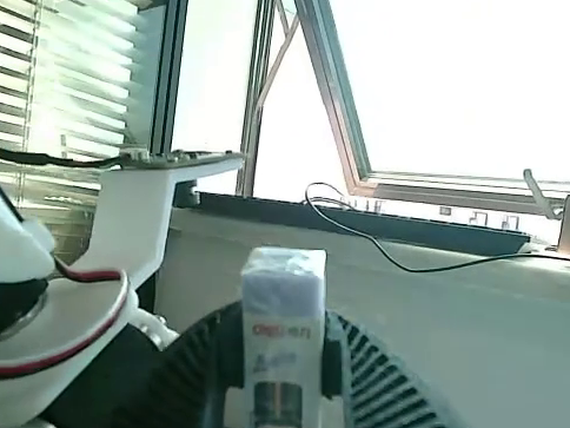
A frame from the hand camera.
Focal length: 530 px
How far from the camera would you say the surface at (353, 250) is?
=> 19.9 inches.
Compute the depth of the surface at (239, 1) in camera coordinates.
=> 32.9 inches.
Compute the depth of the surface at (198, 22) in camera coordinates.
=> 30.9 inches.
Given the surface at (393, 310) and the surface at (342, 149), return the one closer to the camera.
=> The surface at (393, 310).
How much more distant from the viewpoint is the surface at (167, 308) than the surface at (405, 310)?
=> 9.9 inches.
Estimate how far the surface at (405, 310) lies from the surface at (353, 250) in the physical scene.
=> 3.0 inches.
